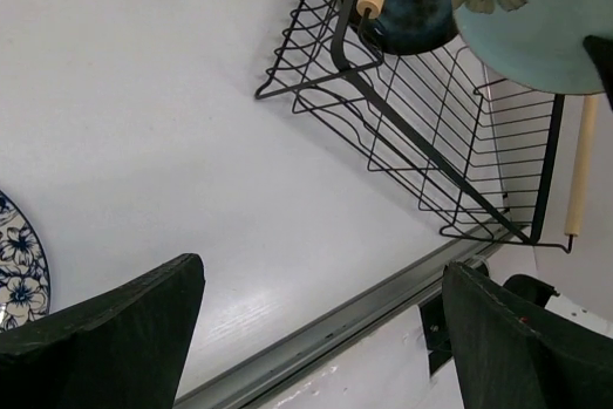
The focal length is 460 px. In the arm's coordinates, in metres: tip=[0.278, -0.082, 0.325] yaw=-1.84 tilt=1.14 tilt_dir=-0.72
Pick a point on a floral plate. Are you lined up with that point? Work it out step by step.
Floral plate: pixel (6, 274)
Where the gripper would land if lowered vertically: (74, 255)
Gap right in the picture: about -0.047 m
Gap up in the picture: about -0.014 m
Picture right, in the arm's axes = (cos(yaw), sin(yaw)) = (cos(-1.84), sin(-1.84)) = (-0.266, -0.964)
Picture up, in the arm's axes = (-sin(yaw), cos(yaw)) = (0.964, -0.266)
Move = gap right * picture right + gap up * picture up = -0.047 * (-0.266, -0.964) + (-0.014) * (0.964, -0.266) = (-0.001, 0.049) m
Goal = tip + move = (0.278, -0.082) + (-0.001, 0.049) = (0.277, -0.033) m
Length of the move = sqrt((-0.001)^2 + 0.049^2) = 0.049 m
Lined up (within 0.02 m)? 0.049 >= 0.02, so no
